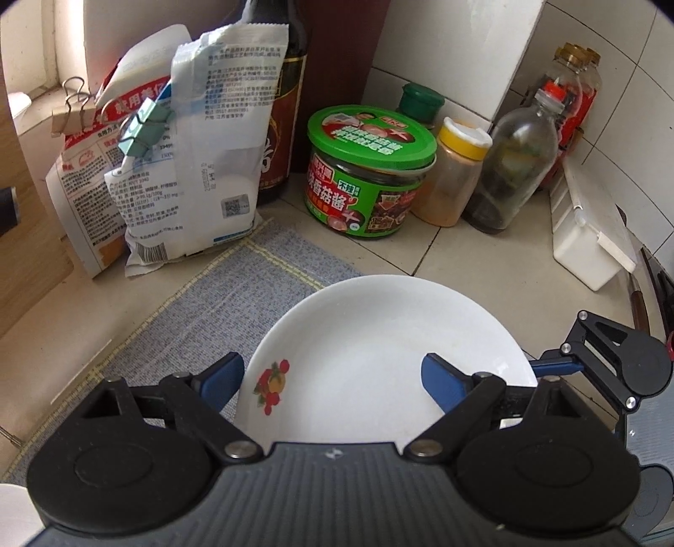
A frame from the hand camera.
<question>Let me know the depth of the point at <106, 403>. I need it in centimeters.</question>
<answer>7</answer>
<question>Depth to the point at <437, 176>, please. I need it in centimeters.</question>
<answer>26</answer>
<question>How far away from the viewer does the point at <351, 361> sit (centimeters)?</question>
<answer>18</answer>
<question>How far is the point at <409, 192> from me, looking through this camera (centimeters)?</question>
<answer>23</answer>
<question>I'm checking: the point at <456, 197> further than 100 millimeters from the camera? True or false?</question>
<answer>True.</answer>
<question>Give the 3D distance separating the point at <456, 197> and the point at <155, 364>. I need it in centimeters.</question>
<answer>27</answer>
